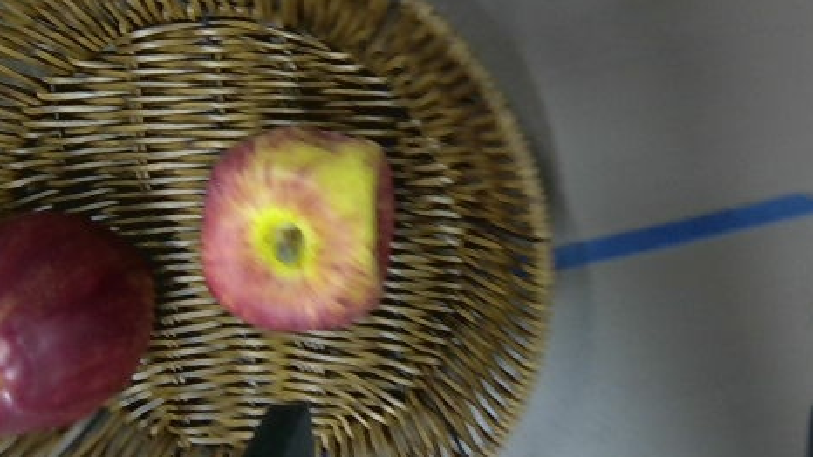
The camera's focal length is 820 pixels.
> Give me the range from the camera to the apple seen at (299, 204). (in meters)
around 0.258 m
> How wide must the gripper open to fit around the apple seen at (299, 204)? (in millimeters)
around 60 mm
